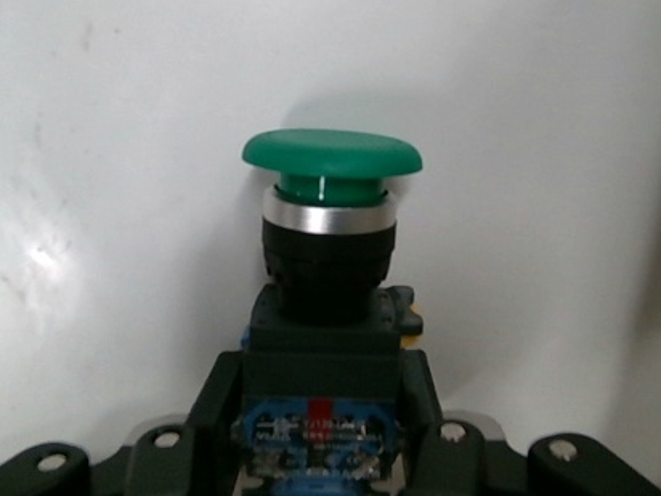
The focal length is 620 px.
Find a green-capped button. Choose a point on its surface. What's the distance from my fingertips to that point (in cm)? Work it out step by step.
Where the fingertips would meet: at (322, 386), depth ≈ 16.4 cm
Green-capped button: at (339, 169), depth ≈ 12.2 cm
Ahead = object depth − fingertip depth = 12.2 − 16.4 = -4.2 cm
Right of the fingertips ≈ 0.6 cm
Down from the fingertips ≈ -5.8 cm
Straight-line distance = √(ahead² + right² + down²) = √((-4.2)² + 0.6² + (-5.8)²) = 7.2 cm
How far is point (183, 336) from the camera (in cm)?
15.9
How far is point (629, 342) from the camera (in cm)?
16.6
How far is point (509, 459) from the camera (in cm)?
11.6
